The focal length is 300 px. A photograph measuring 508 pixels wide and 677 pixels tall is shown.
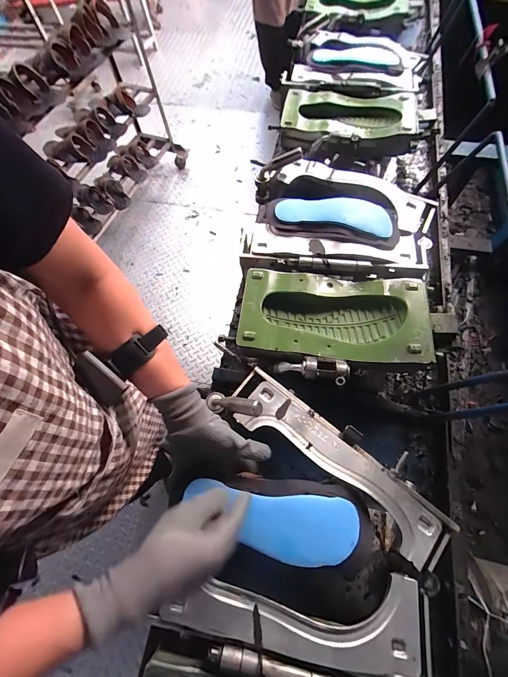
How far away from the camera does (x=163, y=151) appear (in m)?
1.818

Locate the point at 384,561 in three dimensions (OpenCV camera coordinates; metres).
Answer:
(0.229, 0.392, 0.526)

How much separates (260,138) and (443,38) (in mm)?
1173

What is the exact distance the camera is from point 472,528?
42.70 inches

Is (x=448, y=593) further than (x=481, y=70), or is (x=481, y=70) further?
(x=481, y=70)

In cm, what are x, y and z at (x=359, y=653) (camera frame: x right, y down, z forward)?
(12.9, 38.3, 36.4)

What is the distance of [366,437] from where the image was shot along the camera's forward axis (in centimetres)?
61.7

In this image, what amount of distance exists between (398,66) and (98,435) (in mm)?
1147

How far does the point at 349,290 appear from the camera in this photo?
1.921 feet

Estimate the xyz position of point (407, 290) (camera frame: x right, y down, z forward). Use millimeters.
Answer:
(283, -88, 550)

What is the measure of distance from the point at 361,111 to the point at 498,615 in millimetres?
1263

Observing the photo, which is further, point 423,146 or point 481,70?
point 423,146

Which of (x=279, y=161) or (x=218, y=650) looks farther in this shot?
(x=279, y=161)

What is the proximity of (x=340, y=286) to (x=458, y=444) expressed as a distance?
40.5 cm

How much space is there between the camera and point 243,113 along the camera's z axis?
207.3 cm

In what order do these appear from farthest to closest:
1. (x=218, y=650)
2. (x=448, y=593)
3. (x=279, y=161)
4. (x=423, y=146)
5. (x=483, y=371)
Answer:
(x=483, y=371) → (x=423, y=146) → (x=279, y=161) → (x=448, y=593) → (x=218, y=650)

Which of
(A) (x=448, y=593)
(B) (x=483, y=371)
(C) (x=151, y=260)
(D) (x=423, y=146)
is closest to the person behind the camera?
(A) (x=448, y=593)

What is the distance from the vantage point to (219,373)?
672 millimetres

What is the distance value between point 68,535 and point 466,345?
1.612 m

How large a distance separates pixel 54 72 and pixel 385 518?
178.8 cm

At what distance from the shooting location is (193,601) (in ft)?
1.281

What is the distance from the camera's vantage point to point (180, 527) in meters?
0.316

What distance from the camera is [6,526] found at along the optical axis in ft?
0.799
